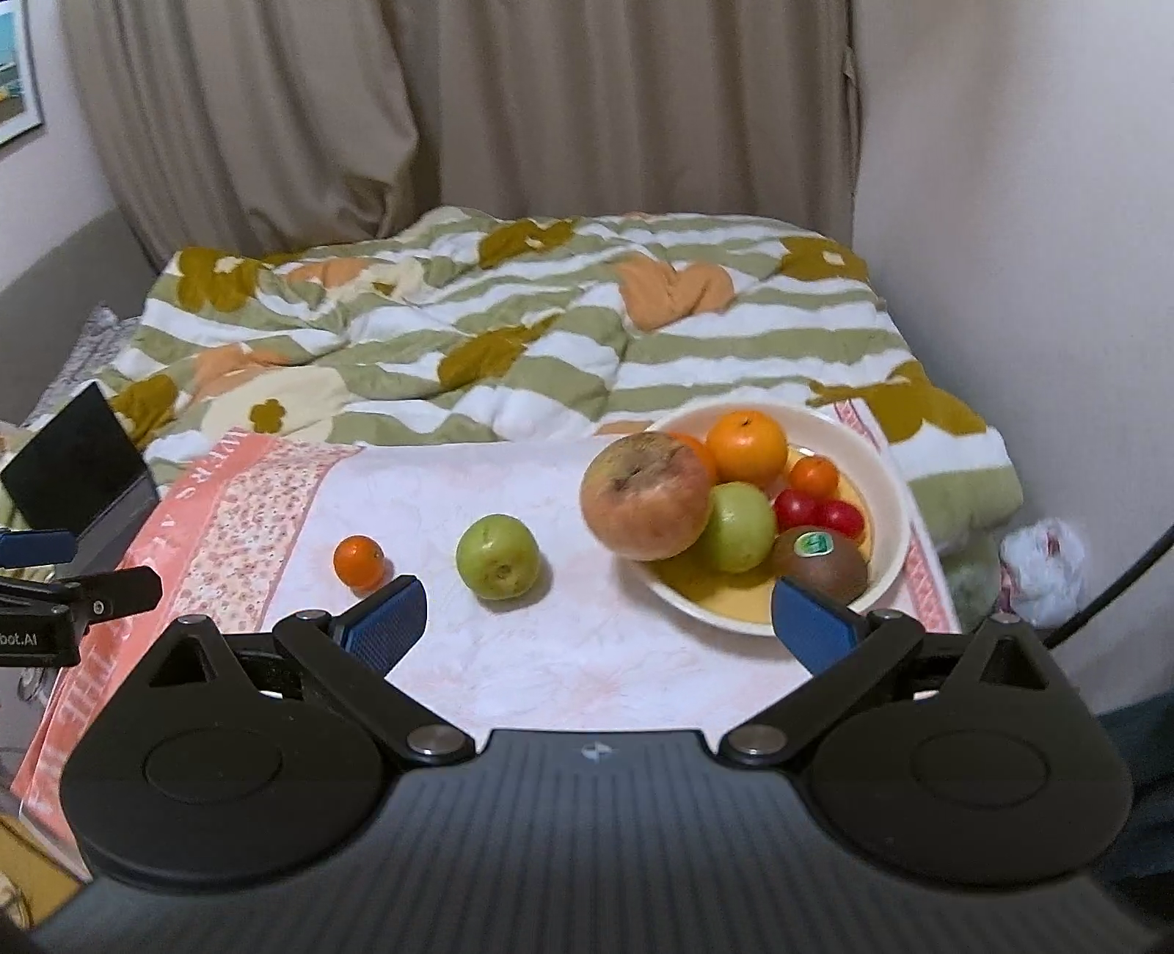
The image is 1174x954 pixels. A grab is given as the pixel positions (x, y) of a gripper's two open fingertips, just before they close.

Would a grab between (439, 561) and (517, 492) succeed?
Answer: No

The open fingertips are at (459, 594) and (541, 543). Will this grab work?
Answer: Yes

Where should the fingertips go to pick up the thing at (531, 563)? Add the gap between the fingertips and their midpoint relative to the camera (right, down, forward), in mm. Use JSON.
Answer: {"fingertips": [[448, 567], [558, 564]], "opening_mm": 74, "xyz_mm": [-59, 73, 342]}

